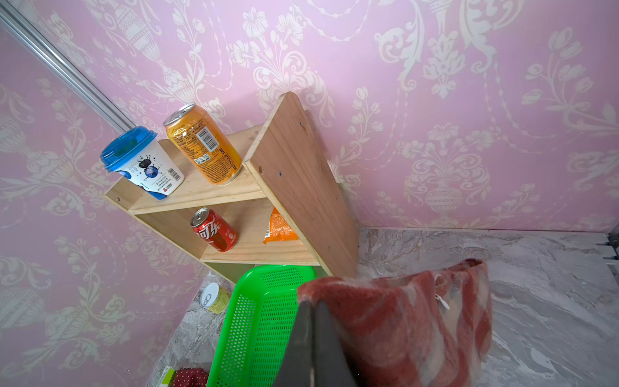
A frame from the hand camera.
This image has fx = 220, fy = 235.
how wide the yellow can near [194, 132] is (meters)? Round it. ~0.06 meters
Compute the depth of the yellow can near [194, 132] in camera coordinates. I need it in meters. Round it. ~0.31 meters
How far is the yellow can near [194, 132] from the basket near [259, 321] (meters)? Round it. ~0.57 meters
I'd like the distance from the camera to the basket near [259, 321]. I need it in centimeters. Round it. ~66 centimeters
